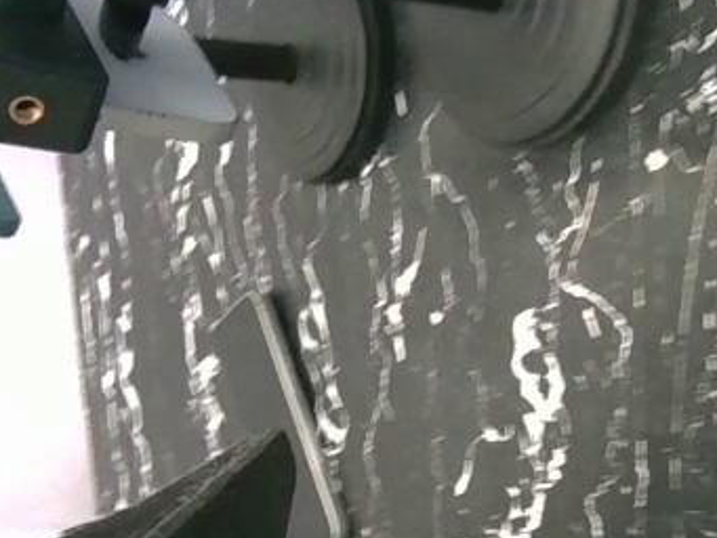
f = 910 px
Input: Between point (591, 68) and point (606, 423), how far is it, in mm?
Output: 127 mm
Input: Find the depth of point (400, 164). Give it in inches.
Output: 16.3 in
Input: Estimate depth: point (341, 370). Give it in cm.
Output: 47.2 cm
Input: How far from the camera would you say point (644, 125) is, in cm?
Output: 30.0 cm
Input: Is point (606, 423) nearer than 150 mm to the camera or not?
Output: no
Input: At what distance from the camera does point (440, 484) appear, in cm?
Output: 41.1 cm
